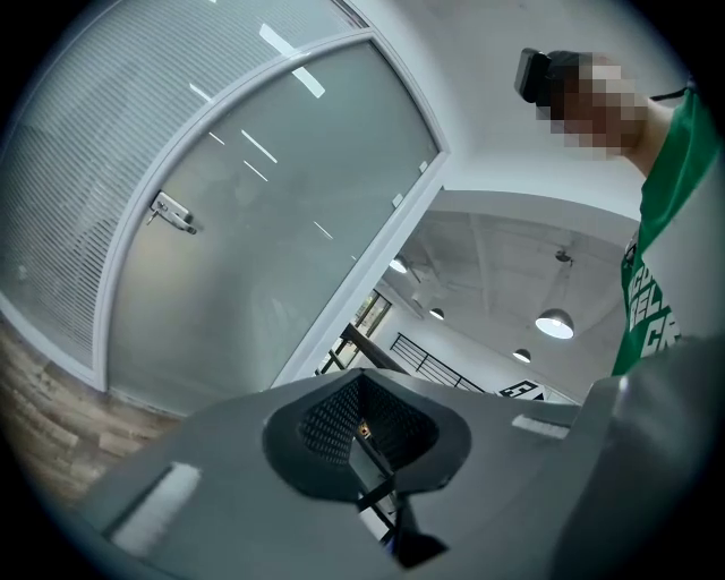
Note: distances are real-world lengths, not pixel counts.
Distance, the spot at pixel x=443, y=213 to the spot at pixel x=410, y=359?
roughly 533.6 centimeters

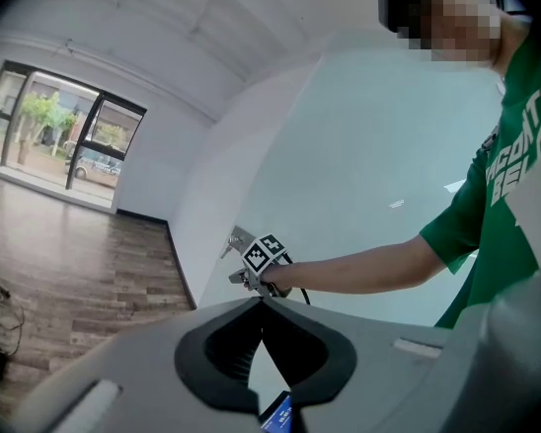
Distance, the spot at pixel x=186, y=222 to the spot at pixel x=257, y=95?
roughly 171.7 centimeters

